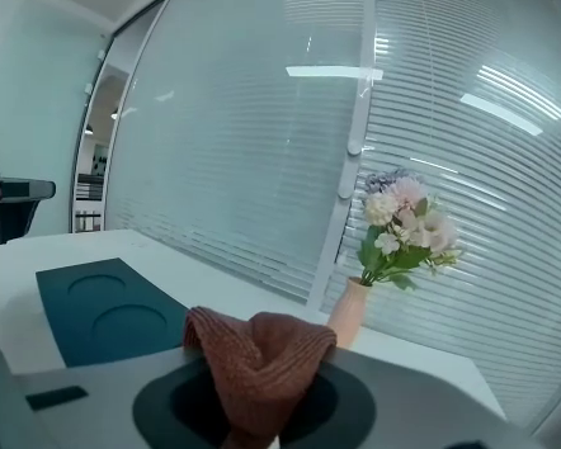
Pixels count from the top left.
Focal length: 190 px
Question: what is distance of the point at (159, 268) to the camera
Answer: 42.0 cm

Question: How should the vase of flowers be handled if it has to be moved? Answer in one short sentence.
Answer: Grip the vase gently around its body and keep it upright so the flowers don't spill out.

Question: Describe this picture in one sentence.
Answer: A gripper holds a reddish-brown cloth over a white table with a dark teal tray-like panel and a vase of flowers, in front of glass walls with blinds.

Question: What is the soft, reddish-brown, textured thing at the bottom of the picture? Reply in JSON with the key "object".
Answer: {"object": "cloth"}

Question: At what distance from the camera does the vase located at (349, 312) appear?
Answer: 30.0 cm

Question: How far does the camera sit from the point at (320, 116)?
Answer: 45.3 cm

